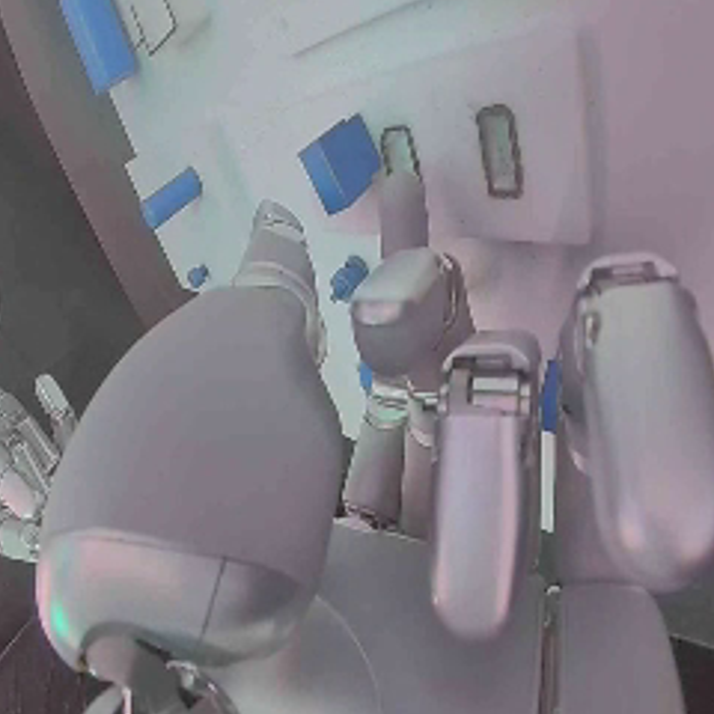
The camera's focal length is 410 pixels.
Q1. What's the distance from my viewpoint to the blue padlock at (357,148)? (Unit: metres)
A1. Not in view.

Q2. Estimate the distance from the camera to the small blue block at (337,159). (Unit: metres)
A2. Around 0.124 meters.

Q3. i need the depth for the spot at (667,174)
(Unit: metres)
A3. Around 0.086 meters.

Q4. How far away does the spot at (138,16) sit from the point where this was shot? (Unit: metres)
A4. Around 0.158 meters.

